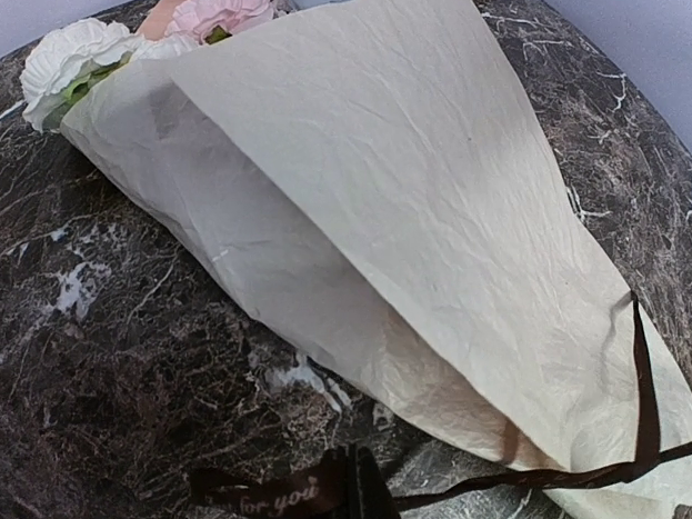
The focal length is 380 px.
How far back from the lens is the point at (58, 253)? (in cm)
15.5 cm
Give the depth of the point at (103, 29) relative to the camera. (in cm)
13.6 cm
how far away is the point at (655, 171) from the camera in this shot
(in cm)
33.0 cm
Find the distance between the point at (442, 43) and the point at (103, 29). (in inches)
6.6 in
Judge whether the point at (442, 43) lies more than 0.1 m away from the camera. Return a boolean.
true
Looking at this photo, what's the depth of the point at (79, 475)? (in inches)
4.7 in
